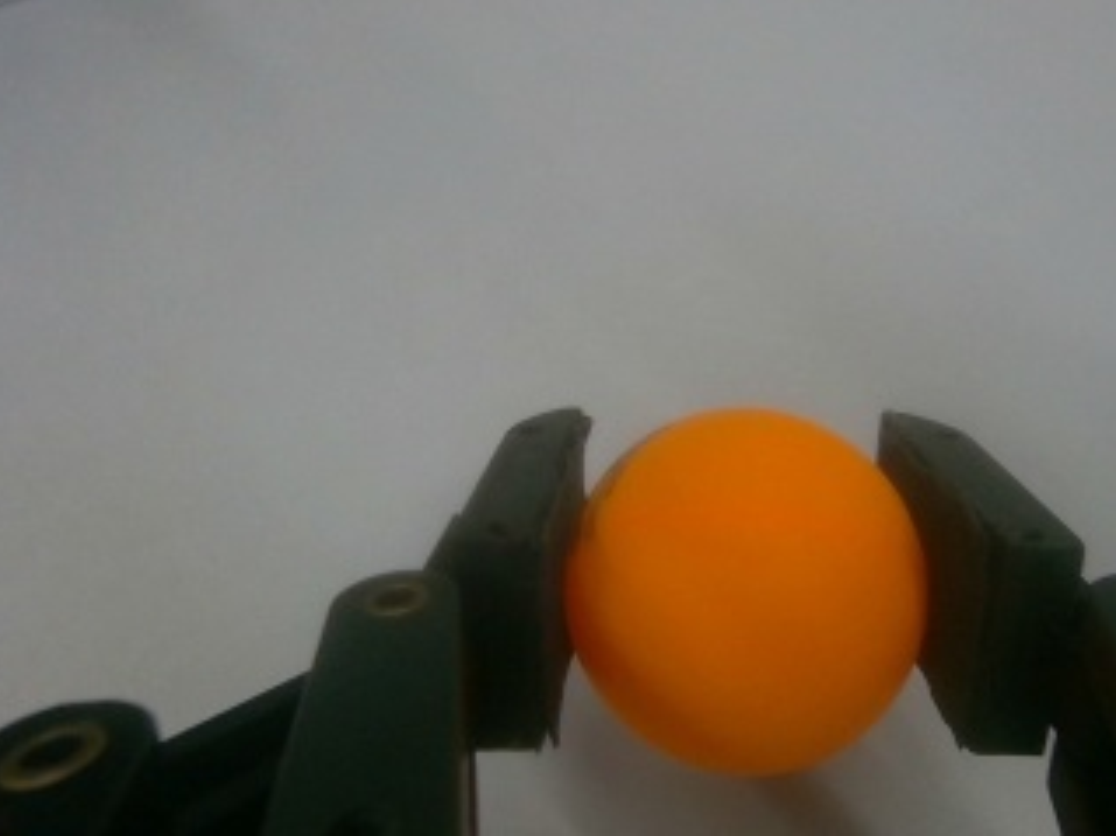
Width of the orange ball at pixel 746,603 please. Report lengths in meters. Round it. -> I'd estimate 0.03 meters.
